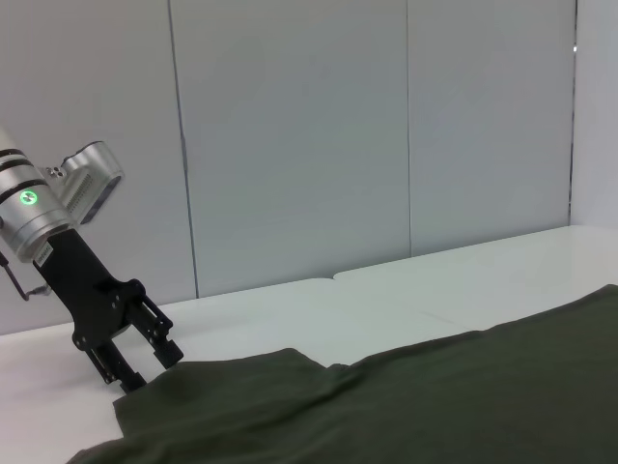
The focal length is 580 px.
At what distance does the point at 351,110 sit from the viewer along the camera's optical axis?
903 mm

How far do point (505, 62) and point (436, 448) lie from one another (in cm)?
82.0

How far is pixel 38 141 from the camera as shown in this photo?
698 millimetres

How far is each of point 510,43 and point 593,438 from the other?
2.643 ft

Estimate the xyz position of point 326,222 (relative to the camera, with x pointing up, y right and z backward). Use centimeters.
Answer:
(1.8, 1.9, -91.2)

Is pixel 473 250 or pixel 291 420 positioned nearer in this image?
pixel 291 420

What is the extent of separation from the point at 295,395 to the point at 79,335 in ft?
0.665

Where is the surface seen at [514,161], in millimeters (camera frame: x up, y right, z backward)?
(133, 369, -1088)

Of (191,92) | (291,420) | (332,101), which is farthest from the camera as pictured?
(332,101)

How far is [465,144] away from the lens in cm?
102.7

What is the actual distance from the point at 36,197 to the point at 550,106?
927mm

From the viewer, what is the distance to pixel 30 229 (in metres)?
0.513

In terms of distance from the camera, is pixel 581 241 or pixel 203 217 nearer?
pixel 203 217

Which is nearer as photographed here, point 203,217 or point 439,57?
point 203,217

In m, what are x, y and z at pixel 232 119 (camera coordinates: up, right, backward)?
(0.158, -0.114, -0.810)

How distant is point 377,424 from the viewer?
1.404 feet

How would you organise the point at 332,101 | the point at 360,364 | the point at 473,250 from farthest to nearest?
1. the point at 473,250
2. the point at 332,101
3. the point at 360,364

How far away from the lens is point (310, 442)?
41.3 cm

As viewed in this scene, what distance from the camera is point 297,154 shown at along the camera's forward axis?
0.868 m

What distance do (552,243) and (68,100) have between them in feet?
2.632

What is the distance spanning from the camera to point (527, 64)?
3.490ft

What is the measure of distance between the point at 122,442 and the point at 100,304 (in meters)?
0.140

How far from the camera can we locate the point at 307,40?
84.6 centimetres
